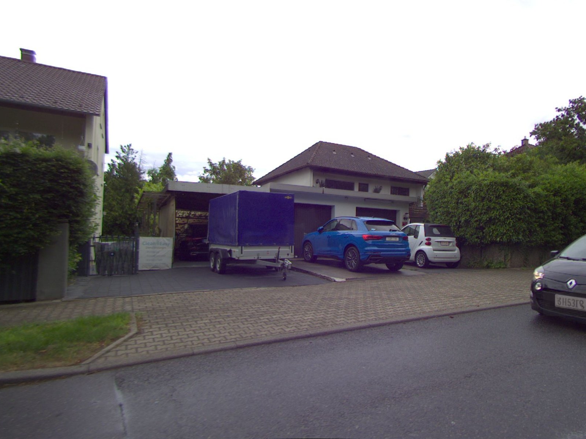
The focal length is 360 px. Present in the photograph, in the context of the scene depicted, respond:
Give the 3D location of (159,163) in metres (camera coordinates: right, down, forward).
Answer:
(-16.08, -6.51, 44.86)

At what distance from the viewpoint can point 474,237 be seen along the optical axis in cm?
1273

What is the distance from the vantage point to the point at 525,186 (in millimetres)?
11754

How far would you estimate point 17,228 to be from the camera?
6.28 metres

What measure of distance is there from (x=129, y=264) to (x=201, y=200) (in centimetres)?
576

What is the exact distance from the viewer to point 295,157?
30.4 metres

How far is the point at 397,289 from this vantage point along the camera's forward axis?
7396 millimetres

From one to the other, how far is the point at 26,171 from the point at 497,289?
9175 mm

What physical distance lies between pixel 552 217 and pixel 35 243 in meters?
15.2

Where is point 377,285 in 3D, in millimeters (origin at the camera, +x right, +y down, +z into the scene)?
(1904, 1422, 7970)

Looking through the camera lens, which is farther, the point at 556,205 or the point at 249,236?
the point at 556,205

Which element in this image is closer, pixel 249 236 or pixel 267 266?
pixel 249 236

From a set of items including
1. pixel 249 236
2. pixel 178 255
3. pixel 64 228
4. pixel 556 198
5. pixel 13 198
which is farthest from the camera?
pixel 178 255

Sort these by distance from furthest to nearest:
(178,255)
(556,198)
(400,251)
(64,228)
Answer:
(178,255), (556,198), (400,251), (64,228)

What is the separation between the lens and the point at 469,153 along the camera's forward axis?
564 inches

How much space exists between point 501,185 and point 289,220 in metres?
7.49

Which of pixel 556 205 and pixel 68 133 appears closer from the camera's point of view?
pixel 556 205

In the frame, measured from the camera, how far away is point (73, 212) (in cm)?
707

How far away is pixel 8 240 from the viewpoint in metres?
6.22

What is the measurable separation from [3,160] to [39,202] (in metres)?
0.83

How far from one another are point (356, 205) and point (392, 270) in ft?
19.1

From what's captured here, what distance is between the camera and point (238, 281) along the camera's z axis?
8.18 meters

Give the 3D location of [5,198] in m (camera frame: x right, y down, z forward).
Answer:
(-4.60, -0.33, 6.11)
